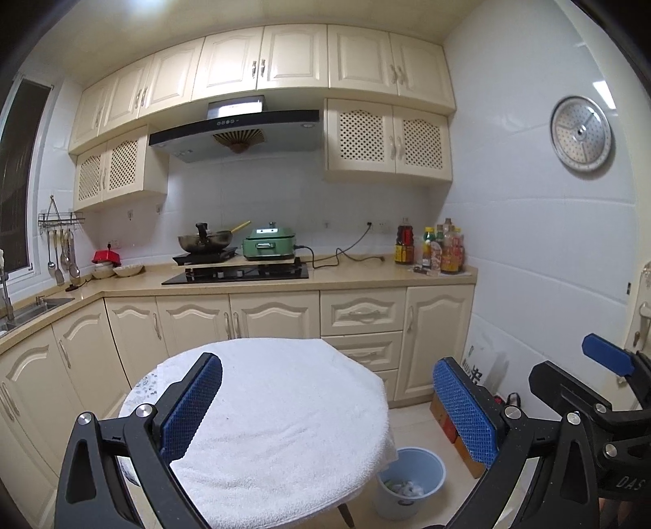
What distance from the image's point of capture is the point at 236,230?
151.0cm

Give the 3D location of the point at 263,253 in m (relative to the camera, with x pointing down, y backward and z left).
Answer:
(-0.177, -1.323, 0.334)

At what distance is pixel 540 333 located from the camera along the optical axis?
0.748 metres

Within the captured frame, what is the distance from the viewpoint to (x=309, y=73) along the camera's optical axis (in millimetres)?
1101

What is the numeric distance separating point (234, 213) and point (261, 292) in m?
0.755

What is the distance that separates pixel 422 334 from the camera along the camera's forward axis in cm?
134.2

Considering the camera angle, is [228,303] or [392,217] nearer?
[228,303]

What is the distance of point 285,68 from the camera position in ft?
3.532

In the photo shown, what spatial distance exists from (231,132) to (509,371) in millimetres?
1881

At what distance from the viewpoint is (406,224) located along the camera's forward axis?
1.811 meters

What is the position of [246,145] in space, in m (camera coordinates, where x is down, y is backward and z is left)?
(-0.911, -1.430, 0.521)

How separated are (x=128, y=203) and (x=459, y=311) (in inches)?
96.05

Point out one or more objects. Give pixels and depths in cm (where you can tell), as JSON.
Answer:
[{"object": "counter", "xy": [366, 272], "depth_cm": 136.8}, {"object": "wok", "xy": [204, 240], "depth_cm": 126.2}, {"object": "round bench", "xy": [284, 411]}, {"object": "green cooker", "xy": [269, 244], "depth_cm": 130.8}]

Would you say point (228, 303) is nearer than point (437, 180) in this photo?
Yes

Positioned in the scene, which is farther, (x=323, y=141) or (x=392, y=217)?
(x=392, y=217)

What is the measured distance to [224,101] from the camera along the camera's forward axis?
1.141 m

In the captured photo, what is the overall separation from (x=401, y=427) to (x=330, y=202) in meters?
1.463

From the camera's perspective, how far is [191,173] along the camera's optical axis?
1.539 meters
